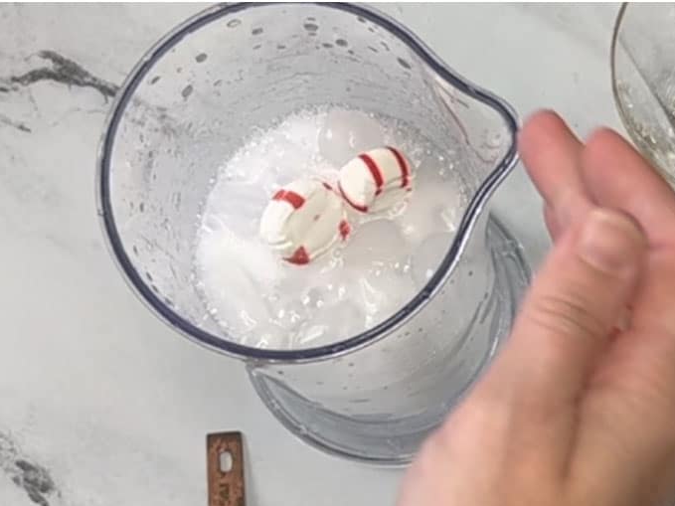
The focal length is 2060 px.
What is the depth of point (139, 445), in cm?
56.7
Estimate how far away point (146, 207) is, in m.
0.521
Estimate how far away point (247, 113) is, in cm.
54.8
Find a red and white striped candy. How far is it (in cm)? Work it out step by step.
Position in the image: (304, 220)
Endpoints: (261, 239), (344, 201)
Size in the image = sqrt((344 - 261)**2 + (239 - 201)**2) = 91 px
Real size ~ 2.3 cm
Distance = focal length * real size / size in the image = 2060 * 2.3 / 91 = 52.1 cm
